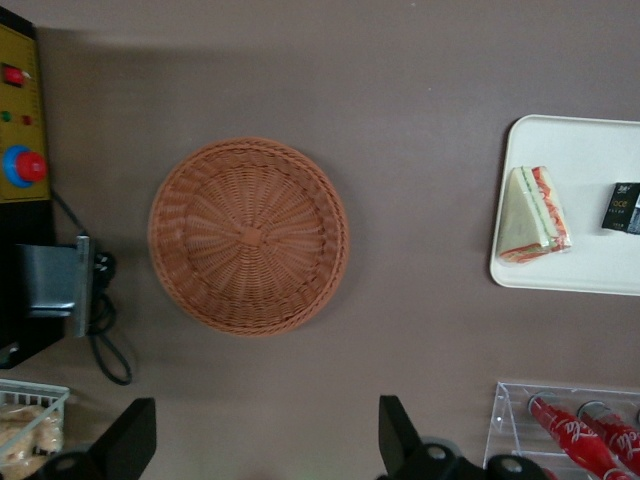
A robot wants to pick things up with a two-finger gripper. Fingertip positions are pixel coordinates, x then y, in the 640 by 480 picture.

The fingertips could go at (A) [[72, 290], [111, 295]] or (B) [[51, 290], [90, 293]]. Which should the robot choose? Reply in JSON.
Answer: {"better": "A", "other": "finger_hits_object"}

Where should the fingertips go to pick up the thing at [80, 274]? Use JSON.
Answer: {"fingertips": [[71, 293], [113, 280]]}

